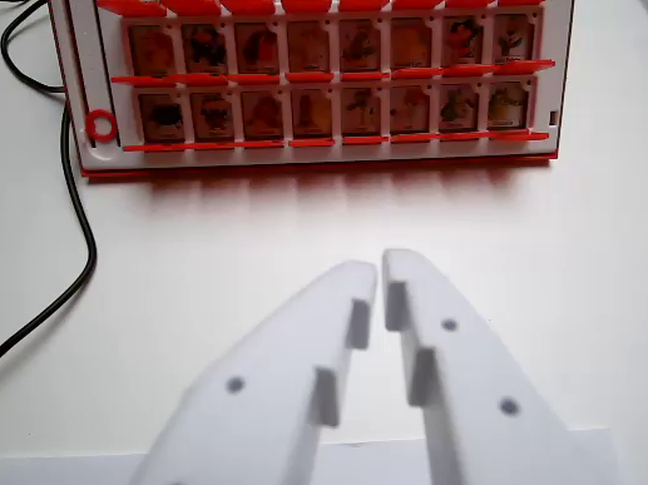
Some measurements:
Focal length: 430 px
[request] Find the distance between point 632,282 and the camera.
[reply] 24.8 cm.
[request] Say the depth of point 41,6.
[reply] 37.0 cm.
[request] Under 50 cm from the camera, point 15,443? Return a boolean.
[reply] True
